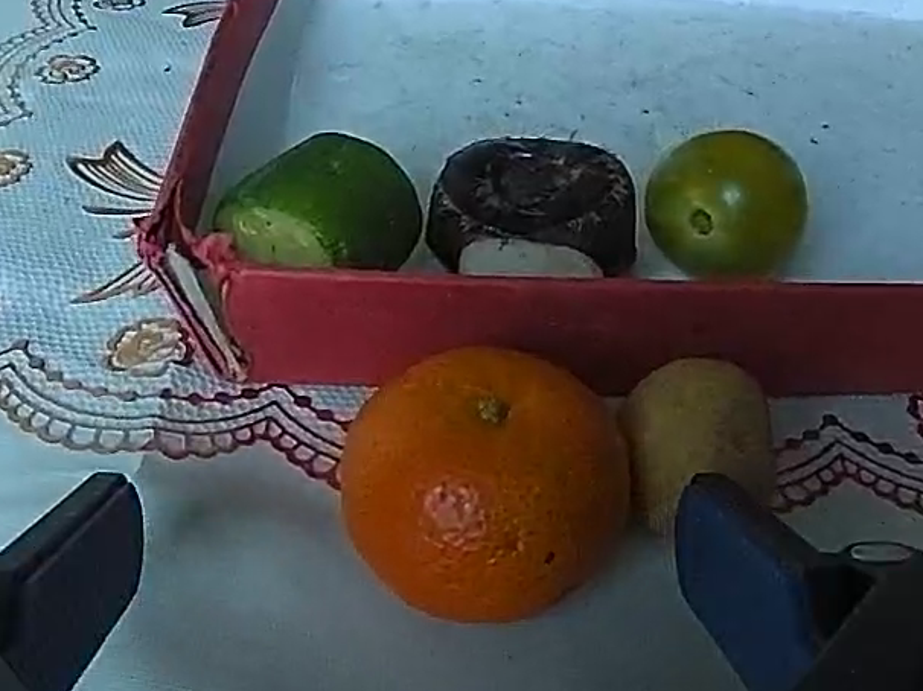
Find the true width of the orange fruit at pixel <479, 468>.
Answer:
1.6 inches.
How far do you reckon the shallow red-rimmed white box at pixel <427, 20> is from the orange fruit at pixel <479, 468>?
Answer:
8.1 inches.
